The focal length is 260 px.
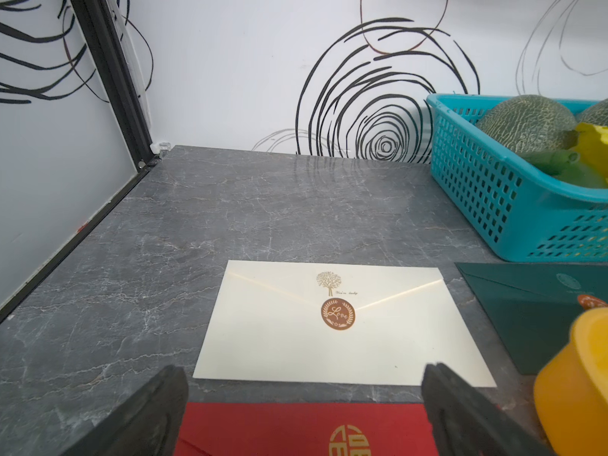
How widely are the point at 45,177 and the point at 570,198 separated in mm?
530

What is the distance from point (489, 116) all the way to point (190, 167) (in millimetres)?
431

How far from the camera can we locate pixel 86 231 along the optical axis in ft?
0.94

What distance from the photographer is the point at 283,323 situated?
0.21 m

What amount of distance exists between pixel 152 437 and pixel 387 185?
1.231 feet

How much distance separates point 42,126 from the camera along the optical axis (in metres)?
0.30

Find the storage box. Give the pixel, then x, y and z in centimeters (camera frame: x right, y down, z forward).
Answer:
(591, 374), at (15.2, 7.3, 13.5)

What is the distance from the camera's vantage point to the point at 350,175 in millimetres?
402

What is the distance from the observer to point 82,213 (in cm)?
34.9

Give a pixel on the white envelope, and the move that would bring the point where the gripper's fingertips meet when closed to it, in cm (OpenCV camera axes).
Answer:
(334, 335), offset (2.6, 3.2, 11.5)

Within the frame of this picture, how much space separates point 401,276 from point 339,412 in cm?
13.6

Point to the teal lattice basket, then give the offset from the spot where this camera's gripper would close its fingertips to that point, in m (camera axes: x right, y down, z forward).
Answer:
[512, 220], offset (0.207, -0.058, 0.159)

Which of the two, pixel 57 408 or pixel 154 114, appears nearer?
pixel 57 408

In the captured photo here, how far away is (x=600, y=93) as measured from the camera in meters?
0.40

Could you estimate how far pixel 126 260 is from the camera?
25.6cm

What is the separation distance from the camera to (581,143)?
28.0 centimetres

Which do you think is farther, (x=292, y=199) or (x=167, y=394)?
(x=292, y=199)

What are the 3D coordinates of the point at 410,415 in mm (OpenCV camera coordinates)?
(72, 118, 171)

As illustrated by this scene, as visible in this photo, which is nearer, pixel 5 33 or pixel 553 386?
pixel 553 386

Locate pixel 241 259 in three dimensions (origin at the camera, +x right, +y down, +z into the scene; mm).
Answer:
(-65, 31, 265)
